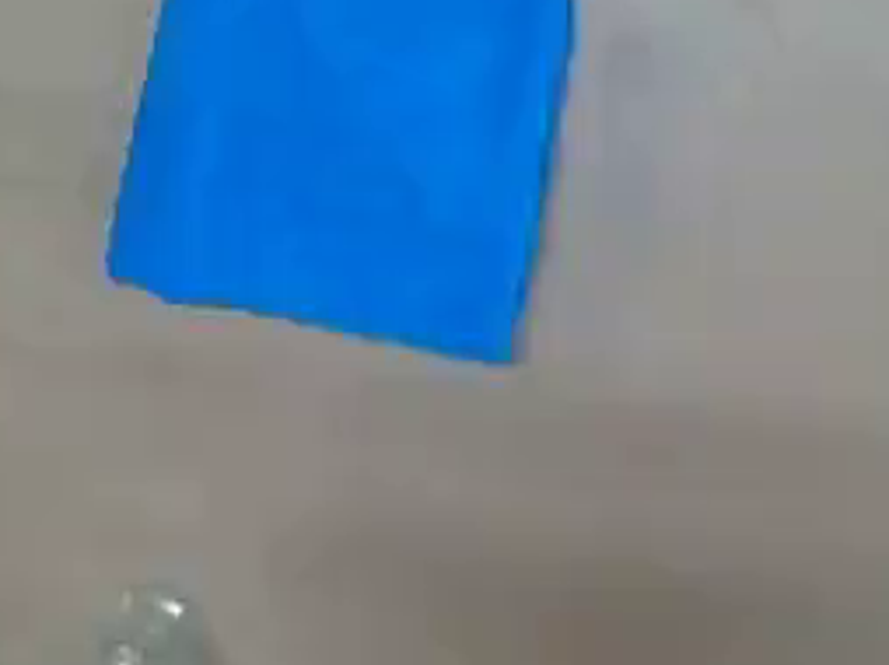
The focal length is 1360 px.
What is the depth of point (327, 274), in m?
0.59
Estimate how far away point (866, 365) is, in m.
0.60
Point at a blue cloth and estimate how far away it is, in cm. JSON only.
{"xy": [344, 127], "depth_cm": 58.7}
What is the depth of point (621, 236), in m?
0.61
